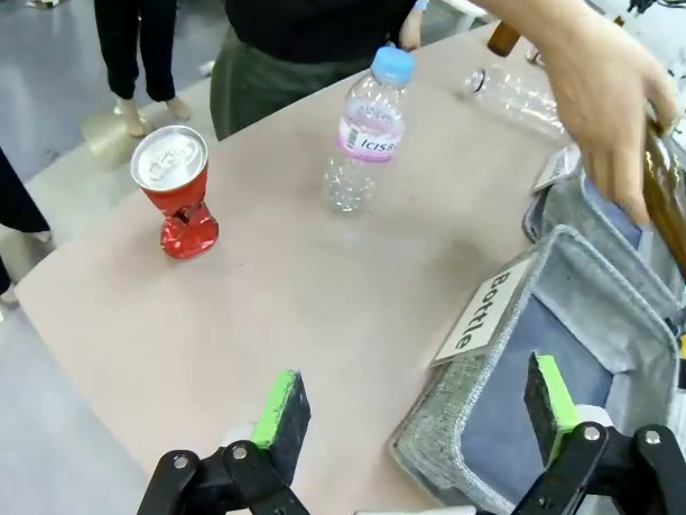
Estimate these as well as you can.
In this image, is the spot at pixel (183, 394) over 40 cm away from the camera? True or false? False
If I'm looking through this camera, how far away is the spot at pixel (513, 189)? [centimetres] That's 51.3 cm.
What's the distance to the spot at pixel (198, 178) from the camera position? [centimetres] Roughly 24.6 cm from the viewpoint.
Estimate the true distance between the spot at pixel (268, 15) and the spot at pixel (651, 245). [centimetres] Close to 70.8 cm.
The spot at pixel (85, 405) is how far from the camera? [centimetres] 96.2 cm.
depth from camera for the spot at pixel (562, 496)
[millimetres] That's 62 mm.
